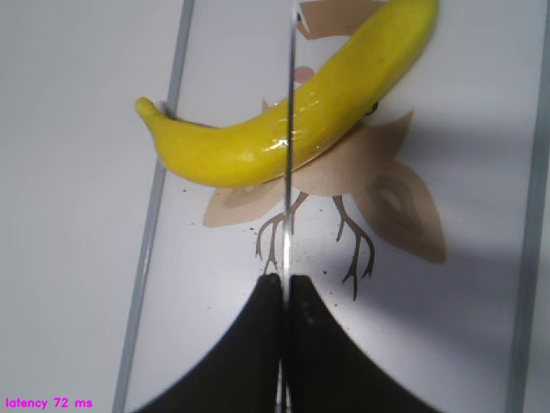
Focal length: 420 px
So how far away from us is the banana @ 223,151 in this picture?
8.9 inches
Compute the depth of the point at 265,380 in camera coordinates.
2.8 inches
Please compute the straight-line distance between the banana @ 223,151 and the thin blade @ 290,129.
1.5 inches
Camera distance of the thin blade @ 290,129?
8.4 inches
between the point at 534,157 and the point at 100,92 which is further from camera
the point at 100,92
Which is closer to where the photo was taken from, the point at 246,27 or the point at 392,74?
the point at 392,74
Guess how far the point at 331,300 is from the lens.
9.2 inches
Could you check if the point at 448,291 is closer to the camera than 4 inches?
no
